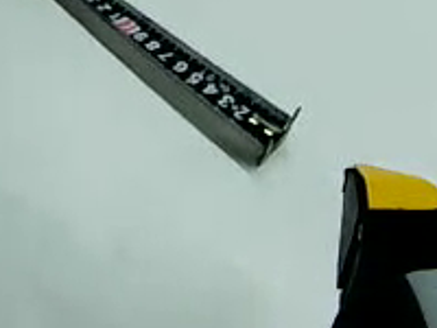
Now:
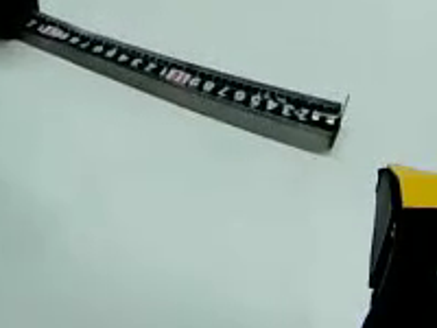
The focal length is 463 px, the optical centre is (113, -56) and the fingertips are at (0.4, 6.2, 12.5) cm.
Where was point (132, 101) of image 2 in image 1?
[73, 37]
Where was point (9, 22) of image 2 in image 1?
out of view
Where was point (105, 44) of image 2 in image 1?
out of view
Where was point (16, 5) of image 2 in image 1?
out of view
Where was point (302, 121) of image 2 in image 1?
[237, 120]
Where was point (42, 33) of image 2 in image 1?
out of view
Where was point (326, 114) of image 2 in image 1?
[267, 122]
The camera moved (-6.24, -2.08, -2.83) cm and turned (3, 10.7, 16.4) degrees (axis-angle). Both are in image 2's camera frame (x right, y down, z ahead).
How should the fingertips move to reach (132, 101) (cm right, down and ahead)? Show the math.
In image 1: (73, 37)
Lens distortion: small
Without the rotation = (73, 37) rotated by (-3, -10.7, -16.4) degrees = (17, 86)
Parallax in x = 17 - 132 = -115 px
Pixels from centre = 17 - 113 = -96 px
Depth = (focal length * move right - pixels from centre * move ahead) / parallax = (463 * (-6.24) - (-96) * (-2.83)) / (-115) = (-2889.12 - 271.68) / (-115) = -3160.8 / (-115) = 27.5 cm
Right of the camera ≈ 1.2 cm
Down from the camera ≈ 9.7 cm
Offset = (right, down, depth) - fingertips = (1.2, 9.7, 27.5) - (0.4, 6.2, 12.5) = (0.8, 3.5, 15.0) cm
Between the fingers? no
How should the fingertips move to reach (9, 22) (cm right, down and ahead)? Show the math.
In image 1: out of view, so can't triangulate
Depth by eye ≈ 32.7 cm
Right of the camera ≈ -7.5 cm
Down from the camera ≈ 5.7 cm
Offset = (right, down, depth) - fingertips = (-7.5, 5.7, 32.7) - (0.4, 6.2, 12.5) = (-7.9, -0.5, 20.2) cm
Between the fingers? no
